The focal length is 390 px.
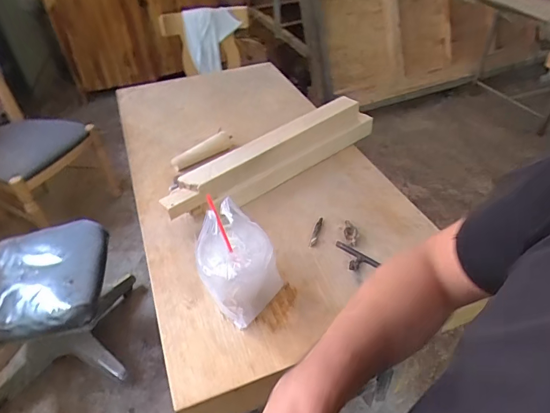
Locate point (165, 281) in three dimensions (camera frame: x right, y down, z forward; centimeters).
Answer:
(-22.1, 15.1, 79.6)

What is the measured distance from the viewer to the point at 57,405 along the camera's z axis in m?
1.406

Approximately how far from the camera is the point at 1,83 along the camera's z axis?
2.251 m

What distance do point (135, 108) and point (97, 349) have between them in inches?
35.64

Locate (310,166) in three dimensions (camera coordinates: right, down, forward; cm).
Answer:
(9.2, -10.3, 101.4)

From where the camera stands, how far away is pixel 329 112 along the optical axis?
106.1 cm

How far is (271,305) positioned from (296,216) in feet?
0.750

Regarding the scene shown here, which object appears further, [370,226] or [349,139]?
[349,139]

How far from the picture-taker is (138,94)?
61.41 inches

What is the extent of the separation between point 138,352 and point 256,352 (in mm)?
1070

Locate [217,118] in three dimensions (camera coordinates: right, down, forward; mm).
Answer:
(-206, -318, 1419)

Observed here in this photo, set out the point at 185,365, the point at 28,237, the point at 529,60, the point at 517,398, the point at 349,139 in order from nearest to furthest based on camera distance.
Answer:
the point at 517,398 → the point at 185,365 → the point at 349,139 → the point at 28,237 → the point at 529,60

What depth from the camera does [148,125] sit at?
1313 millimetres

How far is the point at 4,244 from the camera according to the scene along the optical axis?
4.700 ft

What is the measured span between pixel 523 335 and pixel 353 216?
26.56 inches

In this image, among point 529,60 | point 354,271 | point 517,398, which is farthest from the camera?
point 529,60

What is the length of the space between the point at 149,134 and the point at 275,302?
784mm

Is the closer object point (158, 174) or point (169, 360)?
point (169, 360)

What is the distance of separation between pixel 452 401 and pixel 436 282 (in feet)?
0.493

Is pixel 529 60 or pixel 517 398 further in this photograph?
pixel 529 60

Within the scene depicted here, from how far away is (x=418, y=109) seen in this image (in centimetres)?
254.4

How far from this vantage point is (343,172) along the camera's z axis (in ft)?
3.312

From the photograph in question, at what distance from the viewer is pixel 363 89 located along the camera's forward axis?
8.169 feet
